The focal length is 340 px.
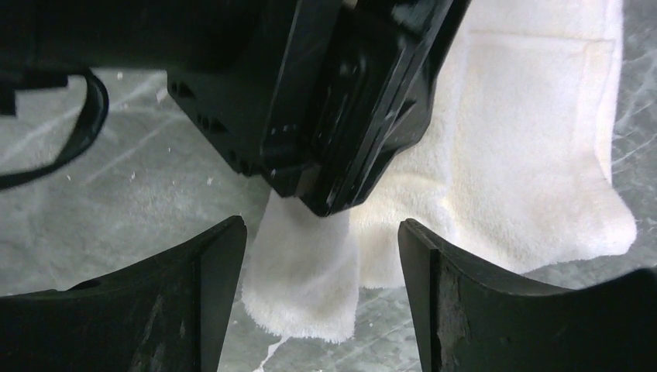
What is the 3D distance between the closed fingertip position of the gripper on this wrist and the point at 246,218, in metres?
0.06

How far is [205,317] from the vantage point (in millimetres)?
103

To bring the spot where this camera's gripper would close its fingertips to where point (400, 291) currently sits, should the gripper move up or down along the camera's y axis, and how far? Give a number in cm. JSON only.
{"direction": "down", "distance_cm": 5.2}

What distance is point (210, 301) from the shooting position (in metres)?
0.11

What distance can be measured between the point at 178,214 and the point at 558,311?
180 millimetres

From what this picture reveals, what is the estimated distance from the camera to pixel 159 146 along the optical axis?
0.17m

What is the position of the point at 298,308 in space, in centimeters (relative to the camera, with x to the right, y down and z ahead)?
(-1.9, 6.6, 17.9)

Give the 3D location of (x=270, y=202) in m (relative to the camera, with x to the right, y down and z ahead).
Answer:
(-0.035, 0.010, 0.181)

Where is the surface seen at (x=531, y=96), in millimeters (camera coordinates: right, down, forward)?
(110, -49, 185)

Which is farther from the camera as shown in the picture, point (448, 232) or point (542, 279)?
point (542, 279)

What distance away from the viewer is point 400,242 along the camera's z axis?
0.14 meters

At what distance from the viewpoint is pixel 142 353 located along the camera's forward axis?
70 mm

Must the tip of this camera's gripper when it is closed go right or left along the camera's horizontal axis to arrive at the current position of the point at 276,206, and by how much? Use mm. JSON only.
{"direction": "left", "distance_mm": 24}

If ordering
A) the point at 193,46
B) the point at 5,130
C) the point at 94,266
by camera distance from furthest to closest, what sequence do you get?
1. the point at 94,266
2. the point at 5,130
3. the point at 193,46

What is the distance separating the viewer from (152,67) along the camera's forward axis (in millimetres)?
64

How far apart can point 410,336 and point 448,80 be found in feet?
0.55

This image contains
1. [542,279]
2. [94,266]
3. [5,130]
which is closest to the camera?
[5,130]

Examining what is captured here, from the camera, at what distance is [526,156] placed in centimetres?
19.1

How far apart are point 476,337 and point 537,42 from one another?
17.5 cm

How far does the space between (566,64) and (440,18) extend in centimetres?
15.8

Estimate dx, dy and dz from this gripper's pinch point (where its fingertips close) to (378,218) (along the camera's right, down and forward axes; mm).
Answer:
(30, 0, 37)

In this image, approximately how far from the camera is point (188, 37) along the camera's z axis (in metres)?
0.06

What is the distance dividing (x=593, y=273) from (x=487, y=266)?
0.732 feet

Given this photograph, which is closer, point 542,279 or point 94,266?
point 94,266

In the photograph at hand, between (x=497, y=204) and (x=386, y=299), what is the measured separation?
9.1 centimetres

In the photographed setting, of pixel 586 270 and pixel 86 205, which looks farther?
pixel 586 270

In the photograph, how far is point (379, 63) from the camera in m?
0.07
